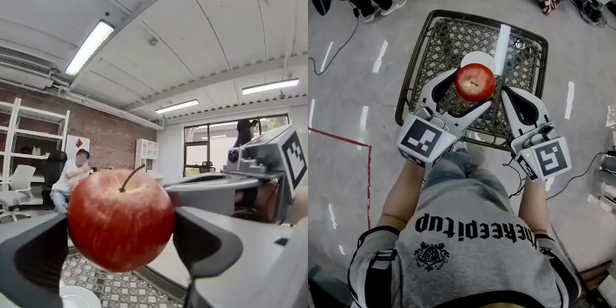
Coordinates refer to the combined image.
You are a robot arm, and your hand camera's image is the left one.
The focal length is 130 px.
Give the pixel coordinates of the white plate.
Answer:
(77, 306)

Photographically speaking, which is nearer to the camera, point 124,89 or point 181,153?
point 124,89

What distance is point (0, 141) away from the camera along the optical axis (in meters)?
1.261

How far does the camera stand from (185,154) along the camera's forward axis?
4.670m

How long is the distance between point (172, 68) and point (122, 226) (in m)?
2.559

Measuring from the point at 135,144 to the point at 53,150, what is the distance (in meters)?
2.494

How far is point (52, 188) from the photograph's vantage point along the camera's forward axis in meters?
1.284

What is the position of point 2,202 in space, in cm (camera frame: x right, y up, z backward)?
(-172.6, -63.4, -84.4)

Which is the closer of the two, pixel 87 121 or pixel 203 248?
pixel 203 248

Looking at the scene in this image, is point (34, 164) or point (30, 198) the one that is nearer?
point (30, 198)

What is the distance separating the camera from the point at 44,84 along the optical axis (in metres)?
1.689

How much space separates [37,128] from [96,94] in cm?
162.7

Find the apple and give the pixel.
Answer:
(121, 219)

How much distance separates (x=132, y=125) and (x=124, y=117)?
1.628 ft

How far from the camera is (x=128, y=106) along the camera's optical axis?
3.528 meters

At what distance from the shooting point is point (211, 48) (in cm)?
161.1

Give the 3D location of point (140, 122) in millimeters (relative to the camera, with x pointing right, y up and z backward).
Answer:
(-409, 995, -4156)

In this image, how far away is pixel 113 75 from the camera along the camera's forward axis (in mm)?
2183

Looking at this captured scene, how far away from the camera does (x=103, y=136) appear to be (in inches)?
124.71
